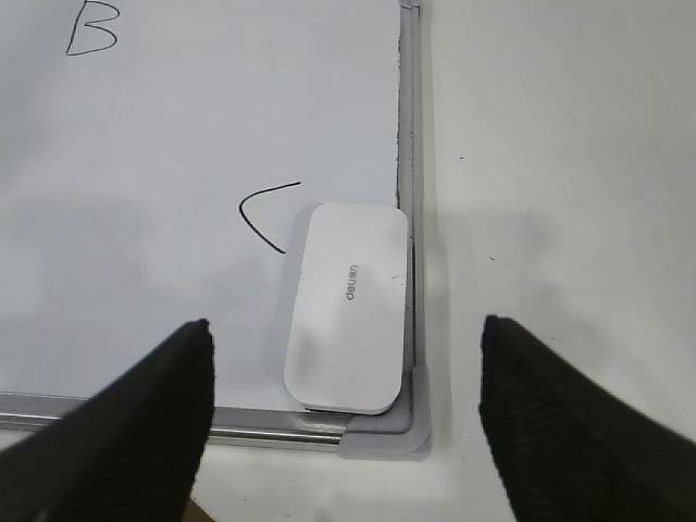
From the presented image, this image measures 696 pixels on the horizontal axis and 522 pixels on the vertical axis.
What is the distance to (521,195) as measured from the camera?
0.396m

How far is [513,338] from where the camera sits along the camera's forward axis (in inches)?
4.10

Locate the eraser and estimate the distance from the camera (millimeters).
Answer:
[348, 307], 293 millimeters

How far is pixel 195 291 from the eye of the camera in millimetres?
339

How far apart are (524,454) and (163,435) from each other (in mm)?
63

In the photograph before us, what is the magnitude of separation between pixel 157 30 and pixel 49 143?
15.8cm

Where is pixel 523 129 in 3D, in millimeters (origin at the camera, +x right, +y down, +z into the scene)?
(141, -90, 436)

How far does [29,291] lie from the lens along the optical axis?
1.112ft

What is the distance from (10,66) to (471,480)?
0.496 metres

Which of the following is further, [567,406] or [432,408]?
[432,408]

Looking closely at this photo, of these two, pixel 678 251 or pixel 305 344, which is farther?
pixel 678 251

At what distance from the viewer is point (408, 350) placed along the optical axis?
1.017 feet

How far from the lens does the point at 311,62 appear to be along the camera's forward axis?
0.473 m

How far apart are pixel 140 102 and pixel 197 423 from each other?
0.396 m

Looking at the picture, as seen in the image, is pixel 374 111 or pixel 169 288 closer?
pixel 169 288

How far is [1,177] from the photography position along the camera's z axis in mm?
395

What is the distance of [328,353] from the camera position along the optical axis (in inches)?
11.04

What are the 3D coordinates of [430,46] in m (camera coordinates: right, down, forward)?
(0.074, -0.181, 0.498)
